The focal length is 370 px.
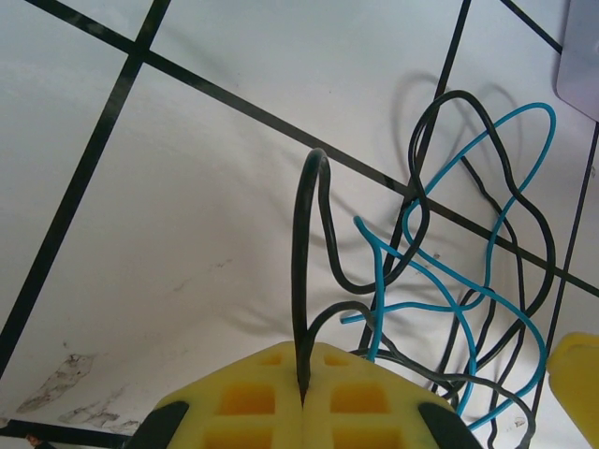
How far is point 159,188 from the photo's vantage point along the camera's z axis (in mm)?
103

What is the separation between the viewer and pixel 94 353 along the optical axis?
9.6 cm

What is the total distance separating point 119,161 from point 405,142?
0.10m

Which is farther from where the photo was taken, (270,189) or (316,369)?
(270,189)

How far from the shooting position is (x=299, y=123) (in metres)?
0.12

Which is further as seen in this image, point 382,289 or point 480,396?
point 480,396

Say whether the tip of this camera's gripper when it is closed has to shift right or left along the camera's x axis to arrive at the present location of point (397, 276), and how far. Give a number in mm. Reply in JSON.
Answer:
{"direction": "right", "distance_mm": 34}

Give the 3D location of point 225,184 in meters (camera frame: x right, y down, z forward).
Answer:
(-0.022, -0.012, 0.110)

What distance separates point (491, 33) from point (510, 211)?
77mm

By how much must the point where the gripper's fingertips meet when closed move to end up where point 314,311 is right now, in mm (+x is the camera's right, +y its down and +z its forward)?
(4, -6, 27)

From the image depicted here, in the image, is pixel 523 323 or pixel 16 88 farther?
pixel 523 323

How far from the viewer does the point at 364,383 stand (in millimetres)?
72

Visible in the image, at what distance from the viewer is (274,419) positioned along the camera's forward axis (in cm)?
6.0

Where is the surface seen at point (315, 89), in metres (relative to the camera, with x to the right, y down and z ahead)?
(0.006, -0.045, 0.122)

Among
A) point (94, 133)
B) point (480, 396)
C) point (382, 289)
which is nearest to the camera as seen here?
point (94, 133)

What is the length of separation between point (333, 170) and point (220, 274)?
5.0 cm

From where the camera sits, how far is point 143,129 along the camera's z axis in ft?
0.33

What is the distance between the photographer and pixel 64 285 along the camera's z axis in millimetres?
93

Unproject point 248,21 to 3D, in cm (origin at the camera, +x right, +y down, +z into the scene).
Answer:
(-1.5, -6.3, 11.3)

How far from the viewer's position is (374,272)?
0.429 feet

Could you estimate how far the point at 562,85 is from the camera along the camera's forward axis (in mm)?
166

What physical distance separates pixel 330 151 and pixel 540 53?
12.3 cm

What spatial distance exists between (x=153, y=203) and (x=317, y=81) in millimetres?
66

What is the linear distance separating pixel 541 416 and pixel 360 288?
117 mm

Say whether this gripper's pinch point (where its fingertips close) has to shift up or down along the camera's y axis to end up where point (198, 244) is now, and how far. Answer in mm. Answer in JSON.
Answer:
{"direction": "up", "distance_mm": 29}

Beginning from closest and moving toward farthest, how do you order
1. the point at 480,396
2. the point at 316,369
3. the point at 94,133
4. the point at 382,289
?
1. the point at 316,369
2. the point at 94,133
3. the point at 382,289
4. the point at 480,396

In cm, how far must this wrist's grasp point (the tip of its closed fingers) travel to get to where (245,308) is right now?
2.7
